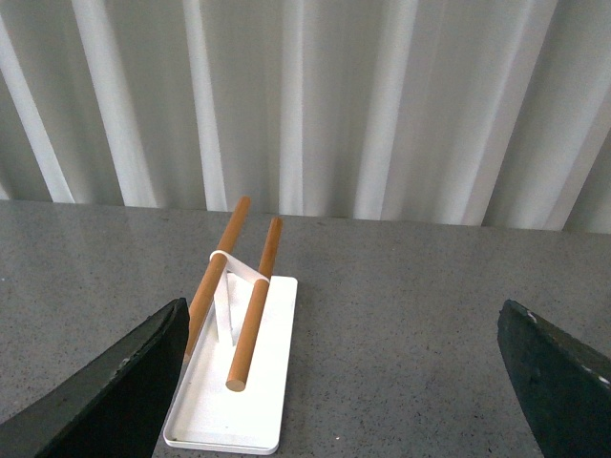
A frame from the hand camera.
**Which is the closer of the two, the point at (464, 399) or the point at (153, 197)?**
The point at (464, 399).

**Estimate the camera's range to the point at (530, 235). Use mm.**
I'd say 705 mm.

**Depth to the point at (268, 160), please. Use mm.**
That's 691 mm.

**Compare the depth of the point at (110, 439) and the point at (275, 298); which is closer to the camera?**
The point at (110, 439), it seems.

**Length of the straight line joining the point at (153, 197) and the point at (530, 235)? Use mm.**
They're about 708 mm apart.

